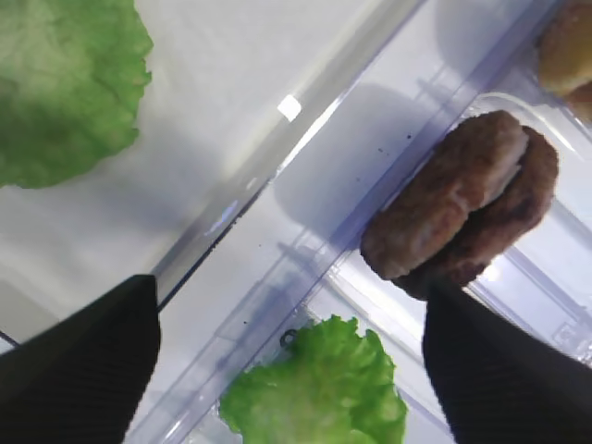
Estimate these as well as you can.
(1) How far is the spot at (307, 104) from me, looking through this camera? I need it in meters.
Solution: 0.238
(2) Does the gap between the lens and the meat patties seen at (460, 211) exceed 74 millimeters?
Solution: Yes
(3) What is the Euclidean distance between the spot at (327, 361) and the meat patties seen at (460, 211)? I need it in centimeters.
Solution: 10.0
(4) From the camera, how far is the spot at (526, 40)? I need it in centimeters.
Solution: 24.7
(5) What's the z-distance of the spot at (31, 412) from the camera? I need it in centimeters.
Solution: 6.5
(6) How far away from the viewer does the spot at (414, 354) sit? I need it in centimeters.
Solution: 26.6
